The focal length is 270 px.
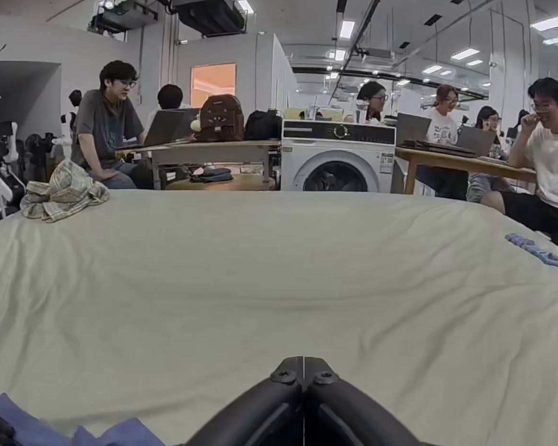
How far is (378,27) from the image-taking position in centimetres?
604.6

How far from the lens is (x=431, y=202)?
0.855 meters

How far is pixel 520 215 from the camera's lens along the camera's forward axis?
106.8 centimetres

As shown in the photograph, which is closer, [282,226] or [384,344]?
[384,344]

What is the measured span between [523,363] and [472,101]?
8.012 metres

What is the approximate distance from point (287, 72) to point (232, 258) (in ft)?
24.128

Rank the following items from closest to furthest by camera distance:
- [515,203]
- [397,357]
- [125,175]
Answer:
1. [397,357]
2. [515,203]
3. [125,175]

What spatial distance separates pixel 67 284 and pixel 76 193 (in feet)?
1.762

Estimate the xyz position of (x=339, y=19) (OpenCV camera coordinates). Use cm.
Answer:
(146.9, -543.3, 580.0)

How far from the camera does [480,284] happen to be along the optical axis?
1.186ft

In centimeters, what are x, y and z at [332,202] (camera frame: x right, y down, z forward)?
(16.5, -6.4, 82.7)

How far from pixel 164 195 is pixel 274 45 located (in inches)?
231.12

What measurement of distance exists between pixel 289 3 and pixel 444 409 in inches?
318.66

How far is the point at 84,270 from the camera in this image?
1.350ft

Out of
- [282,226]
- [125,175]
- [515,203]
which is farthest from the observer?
[125,175]

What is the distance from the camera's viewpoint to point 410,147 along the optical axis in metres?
1.270

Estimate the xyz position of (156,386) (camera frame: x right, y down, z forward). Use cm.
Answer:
(-12.2, 15.5, 21.4)

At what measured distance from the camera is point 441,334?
27.0cm

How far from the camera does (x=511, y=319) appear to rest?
274mm

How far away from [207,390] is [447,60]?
339.55 inches

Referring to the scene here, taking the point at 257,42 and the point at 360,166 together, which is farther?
the point at 257,42

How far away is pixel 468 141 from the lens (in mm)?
1448

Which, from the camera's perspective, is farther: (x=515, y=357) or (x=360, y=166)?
(x=360, y=166)
